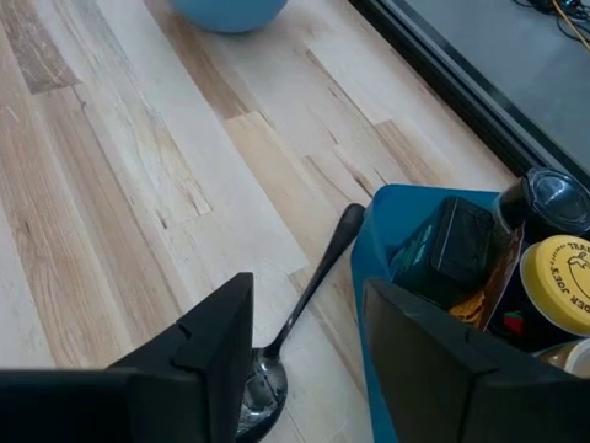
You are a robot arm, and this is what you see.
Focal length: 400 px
Getting the TCP in line with the black spoon at pixel (266, 385) takes 1.4 cm to the left and 11.2 cm down.
Measured along the approach axis, the fingertips are short of the black spoon at pixel (266, 385) by 8.7 cm.
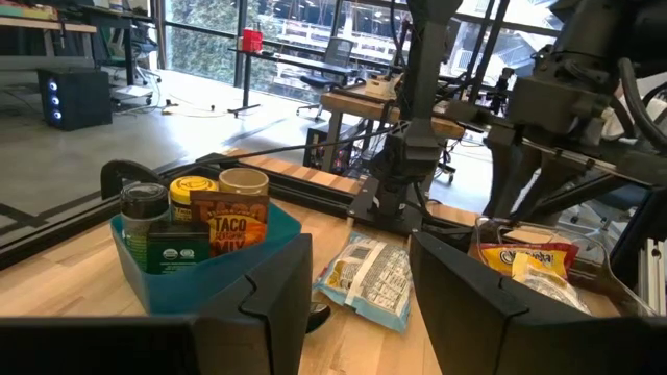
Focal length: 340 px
Measured along the approach axis, the fingertips are short of the packet at pixel (365, 280) by 23.4 cm.
